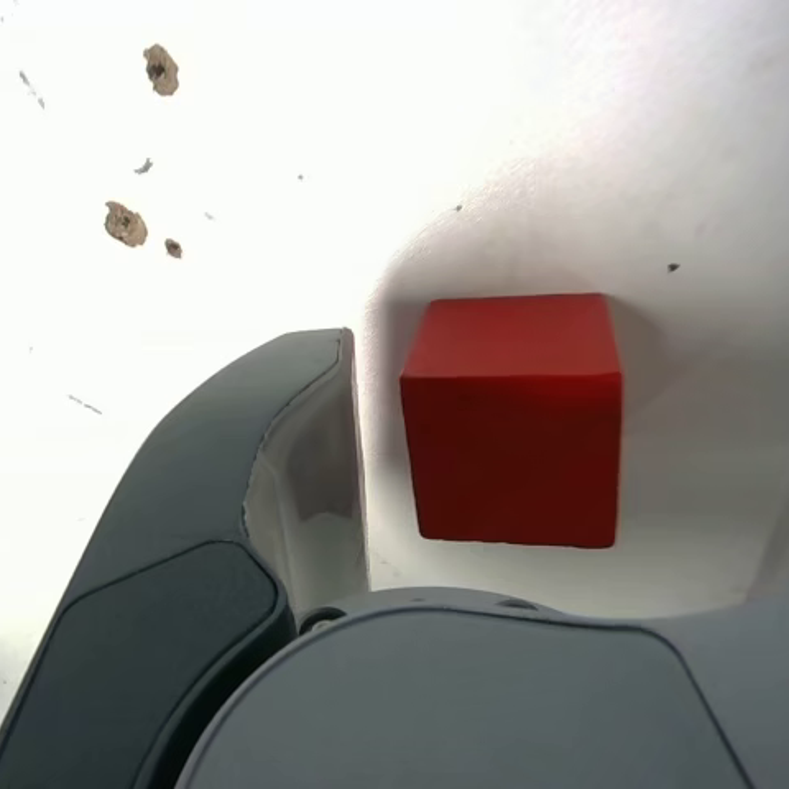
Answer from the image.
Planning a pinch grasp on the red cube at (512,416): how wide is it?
around 0.039 m

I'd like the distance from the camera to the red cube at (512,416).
around 0.118 m

